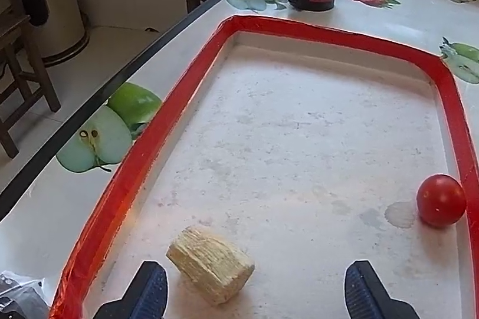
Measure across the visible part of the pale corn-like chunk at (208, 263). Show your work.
Actual span ≈ 2.5 cm
Edges: (190, 281), (229, 243)
Apparent span = √((229 - 190)² + (281 - 243)²) = 54 px
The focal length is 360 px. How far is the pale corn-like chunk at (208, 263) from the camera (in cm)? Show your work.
Distance from the camera = focal length × actual span / apparent span = 360 × 2.5 / 54 = 16.7 cm
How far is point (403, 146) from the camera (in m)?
0.25
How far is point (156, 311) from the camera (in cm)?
10.4
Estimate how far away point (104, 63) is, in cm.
169.0
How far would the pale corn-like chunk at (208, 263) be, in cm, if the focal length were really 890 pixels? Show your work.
Distance from the camera = focal length × actual span / apparent span = 890 × 2.5 / 54 = 41.2 cm
